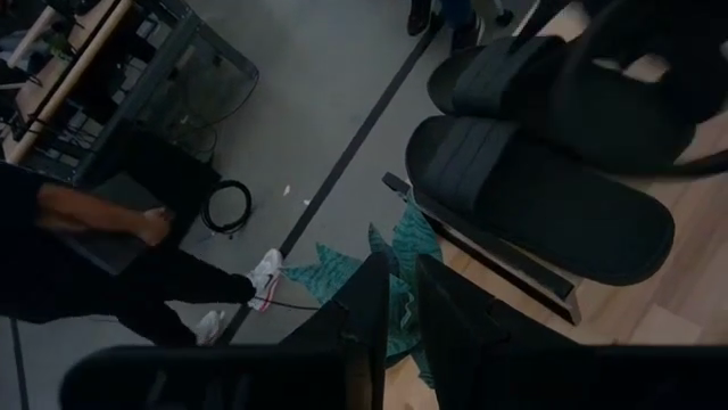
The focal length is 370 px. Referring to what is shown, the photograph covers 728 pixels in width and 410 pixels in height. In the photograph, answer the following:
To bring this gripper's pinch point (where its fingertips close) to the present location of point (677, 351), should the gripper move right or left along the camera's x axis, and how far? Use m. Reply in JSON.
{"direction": "right", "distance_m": 0.020}

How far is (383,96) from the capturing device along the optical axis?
6.261 ft

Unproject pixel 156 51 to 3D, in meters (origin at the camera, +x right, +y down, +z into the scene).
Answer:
(-1.247, -0.928, 2.163)

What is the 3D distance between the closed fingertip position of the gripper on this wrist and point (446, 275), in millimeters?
23

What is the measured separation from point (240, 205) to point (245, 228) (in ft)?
0.455

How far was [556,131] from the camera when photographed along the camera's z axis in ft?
1.034

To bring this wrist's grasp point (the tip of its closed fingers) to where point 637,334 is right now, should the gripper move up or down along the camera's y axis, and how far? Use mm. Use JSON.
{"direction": "down", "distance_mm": 110}

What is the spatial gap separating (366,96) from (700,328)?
179.7 cm

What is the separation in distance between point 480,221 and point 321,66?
215.5 centimetres

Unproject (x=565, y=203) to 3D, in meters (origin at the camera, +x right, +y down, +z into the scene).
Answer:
(0.160, -0.004, 0.294)

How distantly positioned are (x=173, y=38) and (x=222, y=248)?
127.2 centimetres

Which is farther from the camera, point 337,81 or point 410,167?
point 337,81

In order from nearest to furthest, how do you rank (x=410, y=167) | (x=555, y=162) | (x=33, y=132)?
(x=555, y=162) → (x=410, y=167) → (x=33, y=132)

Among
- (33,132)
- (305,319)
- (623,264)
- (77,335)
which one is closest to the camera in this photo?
(623,264)

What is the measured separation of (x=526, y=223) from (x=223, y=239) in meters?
2.021

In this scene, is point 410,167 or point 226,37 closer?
point 410,167

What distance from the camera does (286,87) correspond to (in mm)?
2344

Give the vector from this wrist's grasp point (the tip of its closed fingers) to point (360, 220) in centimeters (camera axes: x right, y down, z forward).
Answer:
(-4.1, 3.5, 158.1)

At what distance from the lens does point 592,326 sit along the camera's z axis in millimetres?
396

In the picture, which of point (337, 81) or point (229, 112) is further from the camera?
point (229, 112)

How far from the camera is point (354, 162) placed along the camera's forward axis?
1837mm

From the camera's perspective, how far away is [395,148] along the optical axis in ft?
5.742

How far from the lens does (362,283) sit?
0.083 metres

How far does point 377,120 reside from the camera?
1.870m

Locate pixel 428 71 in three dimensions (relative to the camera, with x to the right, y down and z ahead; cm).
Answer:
(30.8, -68.7, 184.0)

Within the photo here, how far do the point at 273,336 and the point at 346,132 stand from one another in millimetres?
1065

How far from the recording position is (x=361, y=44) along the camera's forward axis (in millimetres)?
2156
